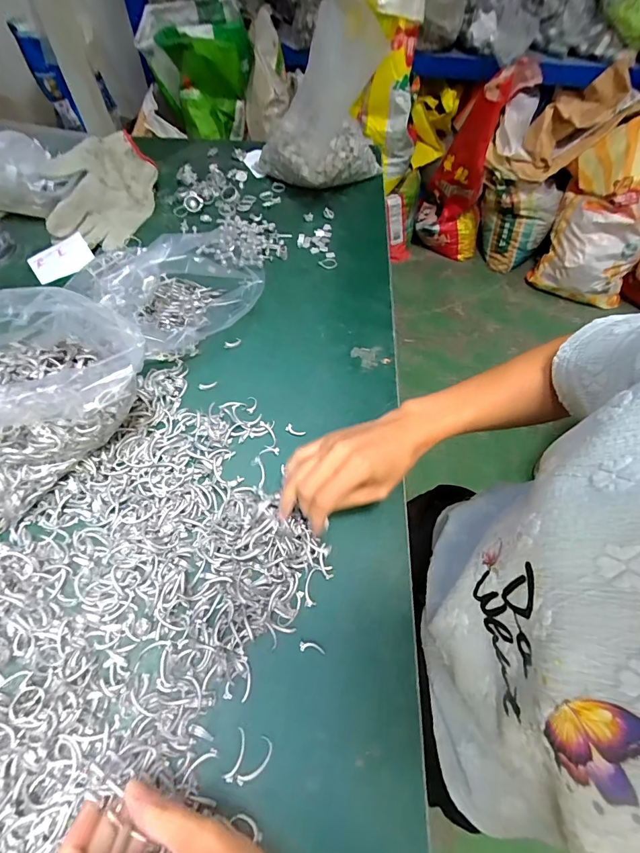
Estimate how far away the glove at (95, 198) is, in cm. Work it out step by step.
Endpoints: (115, 132), (115, 249)
Real span ≈ 16.5 cm
Apparent span = 249 - 132 = 117 px
Focal length ≈ 390 px
Distance = focal length * real span / apparent span = 390 * 16.5 / 117 = 55.0 cm
